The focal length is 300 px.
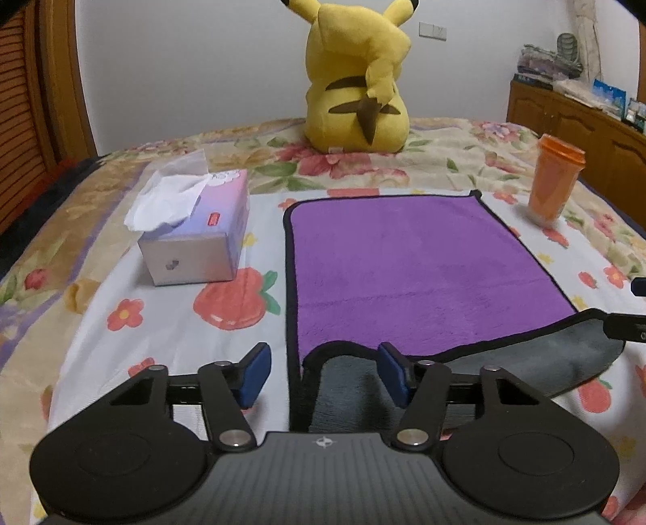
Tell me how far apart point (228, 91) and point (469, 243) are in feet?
4.90

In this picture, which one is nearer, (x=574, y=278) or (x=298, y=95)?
(x=574, y=278)

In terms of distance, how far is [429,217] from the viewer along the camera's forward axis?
0.36 m

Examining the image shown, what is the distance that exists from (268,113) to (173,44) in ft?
2.23

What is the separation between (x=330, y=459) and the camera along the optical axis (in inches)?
2.09

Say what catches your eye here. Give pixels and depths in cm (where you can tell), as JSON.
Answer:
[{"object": "yellow Pikachu plush", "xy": [357, 81], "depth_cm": 51.5}, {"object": "tissue box", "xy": [198, 238], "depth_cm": 24.4}, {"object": "purple towel", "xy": [408, 267], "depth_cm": 28.7}, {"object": "wooden cabinet", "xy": [582, 121]}]

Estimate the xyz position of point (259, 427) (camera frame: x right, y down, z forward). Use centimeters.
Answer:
(-4.4, 9.5, 17.3)

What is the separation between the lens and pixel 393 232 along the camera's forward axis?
33.4cm

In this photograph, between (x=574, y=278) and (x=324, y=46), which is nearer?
(x=574, y=278)

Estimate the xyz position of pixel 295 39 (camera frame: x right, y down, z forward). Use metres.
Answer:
(-0.157, -1.197, 1.143)

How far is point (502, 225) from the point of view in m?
0.36

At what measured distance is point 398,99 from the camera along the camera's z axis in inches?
22.76

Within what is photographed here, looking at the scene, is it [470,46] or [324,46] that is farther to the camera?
[470,46]

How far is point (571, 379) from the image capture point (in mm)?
167

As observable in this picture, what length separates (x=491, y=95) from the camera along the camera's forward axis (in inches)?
55.16

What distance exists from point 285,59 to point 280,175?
1.16 meters

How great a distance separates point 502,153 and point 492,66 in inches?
47.51

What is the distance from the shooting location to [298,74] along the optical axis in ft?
4.17
